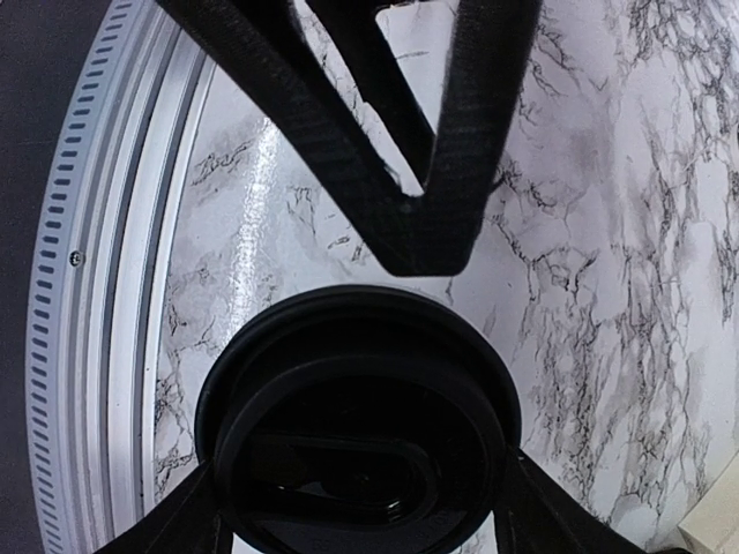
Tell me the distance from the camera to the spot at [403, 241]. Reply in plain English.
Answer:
6.9 centimeters, roughly.
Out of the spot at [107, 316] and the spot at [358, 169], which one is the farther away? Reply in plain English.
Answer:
The spot at [107, 316] is further.
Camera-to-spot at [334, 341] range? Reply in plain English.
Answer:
8.5 centimeters, roughly.
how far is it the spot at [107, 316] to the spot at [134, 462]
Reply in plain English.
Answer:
They're about 9.8 centimeters apart.
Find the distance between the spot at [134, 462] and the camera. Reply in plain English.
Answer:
Somewhere near 21.5 centimeters.
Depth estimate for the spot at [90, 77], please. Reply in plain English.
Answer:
Around 23.1 centimeters.
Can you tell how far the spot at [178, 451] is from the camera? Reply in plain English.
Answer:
21.3 centimeters.
